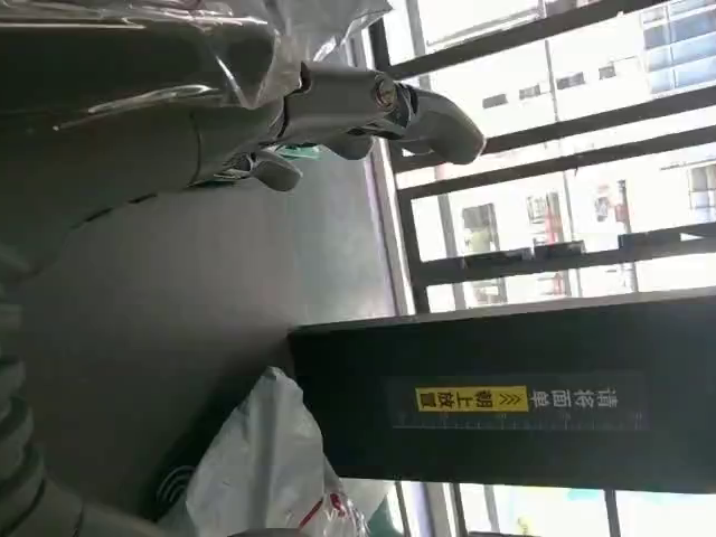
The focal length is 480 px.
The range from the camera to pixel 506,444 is 38.3 centimetres.
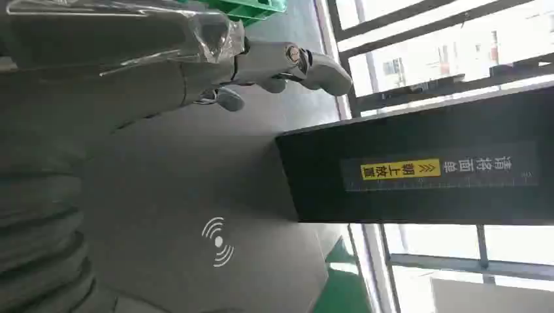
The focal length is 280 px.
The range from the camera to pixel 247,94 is 40.6 centimetres.
